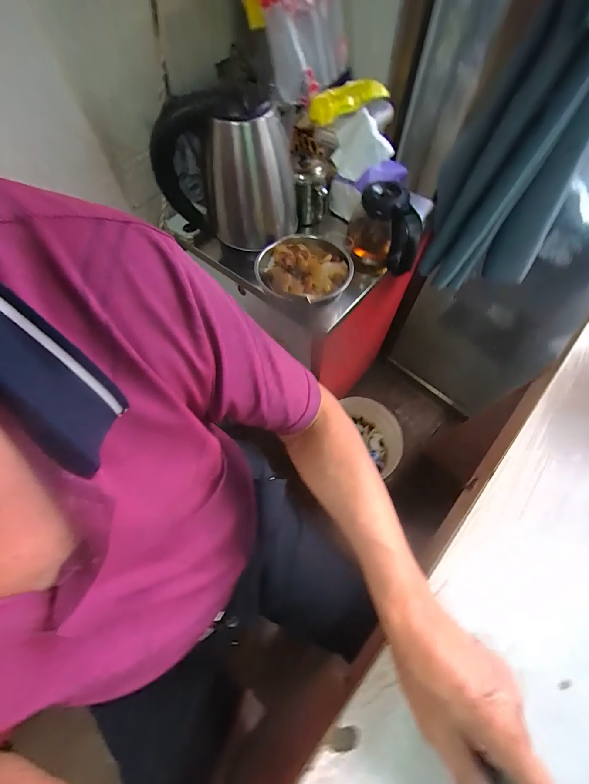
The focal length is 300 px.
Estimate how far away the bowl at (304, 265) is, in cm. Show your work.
Edge pixels: (254, 269), (353, 269)
Actual size: about 16.9 cm
Size in pixels = 353 - 254 = 99 px
Distance from the camera = focal length * actual size / size in pixels = 300 * 16.9 / 99 = 51.2 cm
